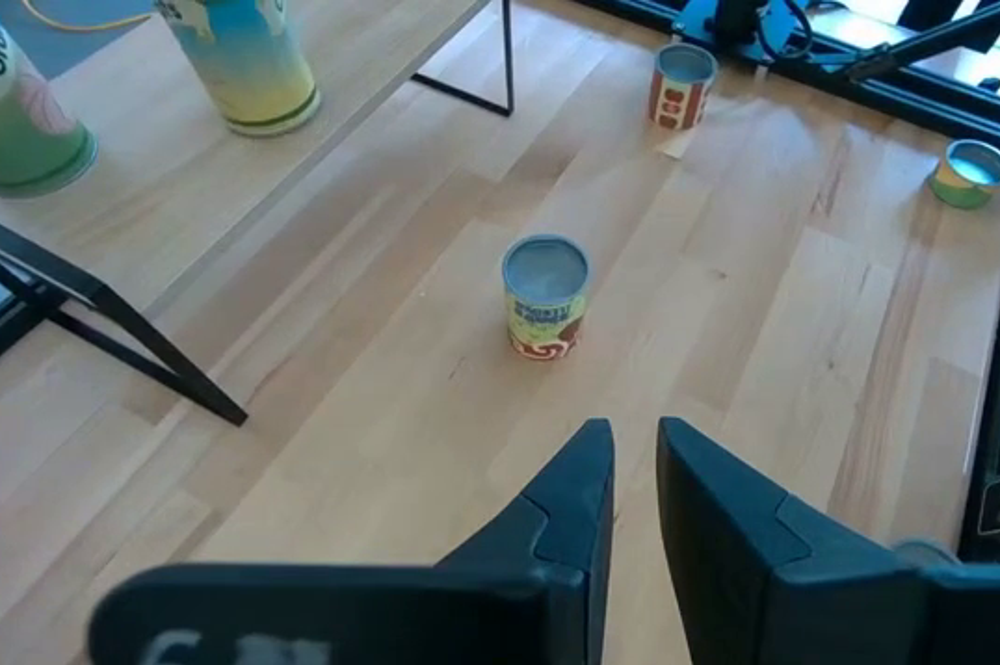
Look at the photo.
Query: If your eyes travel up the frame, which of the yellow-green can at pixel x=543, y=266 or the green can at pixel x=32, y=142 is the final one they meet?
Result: the green can
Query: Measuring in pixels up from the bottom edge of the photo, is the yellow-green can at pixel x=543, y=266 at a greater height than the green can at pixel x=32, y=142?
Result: no
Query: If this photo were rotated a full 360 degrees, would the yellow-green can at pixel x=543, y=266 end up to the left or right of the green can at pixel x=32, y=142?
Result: right
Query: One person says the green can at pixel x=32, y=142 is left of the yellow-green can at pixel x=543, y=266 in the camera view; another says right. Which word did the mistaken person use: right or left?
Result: right
